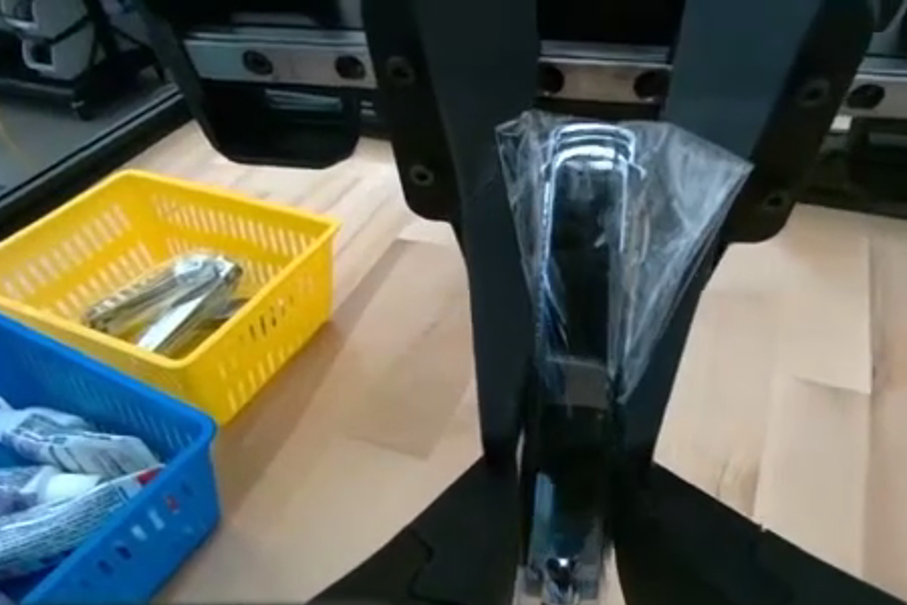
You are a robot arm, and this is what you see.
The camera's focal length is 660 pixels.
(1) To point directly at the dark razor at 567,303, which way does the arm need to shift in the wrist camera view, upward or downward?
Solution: up
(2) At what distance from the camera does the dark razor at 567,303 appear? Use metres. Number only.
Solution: 0.089
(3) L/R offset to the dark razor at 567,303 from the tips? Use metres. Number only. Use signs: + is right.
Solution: -0.002
